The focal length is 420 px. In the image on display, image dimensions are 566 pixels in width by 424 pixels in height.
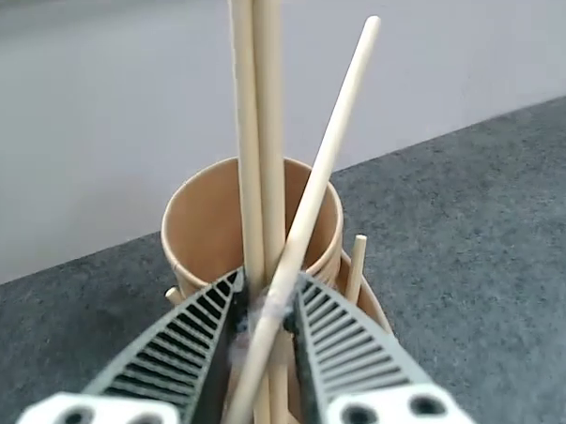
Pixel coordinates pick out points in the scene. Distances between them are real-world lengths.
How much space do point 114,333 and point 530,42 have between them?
50.7 centimetres

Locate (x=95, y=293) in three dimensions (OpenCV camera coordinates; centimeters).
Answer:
(-16.6, 7.2, 37.3)

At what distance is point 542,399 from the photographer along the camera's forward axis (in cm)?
28.1

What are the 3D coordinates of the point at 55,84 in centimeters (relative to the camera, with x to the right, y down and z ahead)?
(-16.5, -9.2, 30.7)

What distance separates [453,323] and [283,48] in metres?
0.259

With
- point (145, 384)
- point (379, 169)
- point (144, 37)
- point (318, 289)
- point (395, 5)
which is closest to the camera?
point (145, 384)

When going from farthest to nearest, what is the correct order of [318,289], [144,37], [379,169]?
[379,169], [144,37], [318,289]

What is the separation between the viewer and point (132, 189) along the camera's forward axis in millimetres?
384

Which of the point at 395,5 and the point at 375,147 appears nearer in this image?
the point at 395,5

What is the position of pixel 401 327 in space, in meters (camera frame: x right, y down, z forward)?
(0.090, 0.089, 0.326)

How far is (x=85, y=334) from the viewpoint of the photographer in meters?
0.344

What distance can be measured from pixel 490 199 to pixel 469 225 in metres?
0.045

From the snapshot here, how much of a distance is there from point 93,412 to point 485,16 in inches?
18.59

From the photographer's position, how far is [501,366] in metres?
0.299

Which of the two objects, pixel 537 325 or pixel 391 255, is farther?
pixel 391 255

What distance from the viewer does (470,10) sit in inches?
16.01

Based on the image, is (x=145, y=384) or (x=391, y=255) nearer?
(x=145, y=384)

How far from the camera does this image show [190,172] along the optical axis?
396 millimetres

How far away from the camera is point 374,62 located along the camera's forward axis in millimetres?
401

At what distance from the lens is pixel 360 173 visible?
0.461 metres

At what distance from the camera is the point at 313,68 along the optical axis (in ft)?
1.245

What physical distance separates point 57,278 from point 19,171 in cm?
10.8

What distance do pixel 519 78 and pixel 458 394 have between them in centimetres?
37.3
